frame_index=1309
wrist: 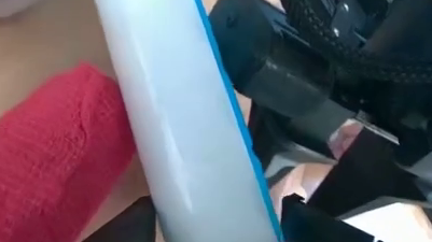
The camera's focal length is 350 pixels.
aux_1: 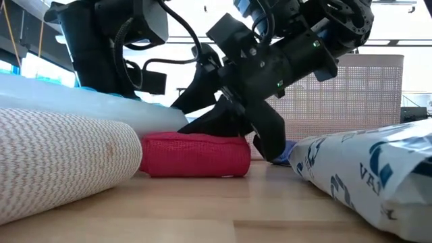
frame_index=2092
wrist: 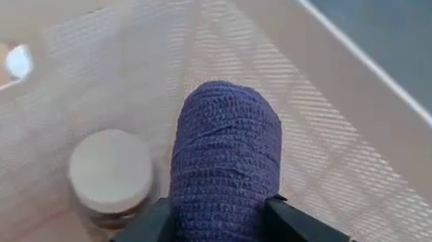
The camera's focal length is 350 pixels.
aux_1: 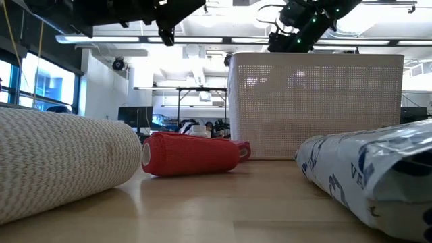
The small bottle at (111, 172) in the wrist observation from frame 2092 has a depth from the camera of 8.1 in.
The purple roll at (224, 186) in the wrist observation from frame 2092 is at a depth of 3.9 in.
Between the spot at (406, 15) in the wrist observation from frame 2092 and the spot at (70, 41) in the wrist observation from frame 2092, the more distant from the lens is the spot at (406, 15) in the wrist observation from frame 2092.
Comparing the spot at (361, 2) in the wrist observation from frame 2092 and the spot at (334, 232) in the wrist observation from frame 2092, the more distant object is the spot at (361, 2) in the wrist observation from frame 2092.
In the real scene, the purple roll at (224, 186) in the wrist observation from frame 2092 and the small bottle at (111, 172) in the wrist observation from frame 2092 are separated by 5.0 in, point to point.
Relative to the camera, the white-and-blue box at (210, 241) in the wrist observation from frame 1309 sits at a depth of 3.8 in.
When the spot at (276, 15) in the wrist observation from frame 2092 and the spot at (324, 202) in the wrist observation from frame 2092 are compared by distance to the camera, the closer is the spot at (276, 15) in the wrist observation from frame 2092.
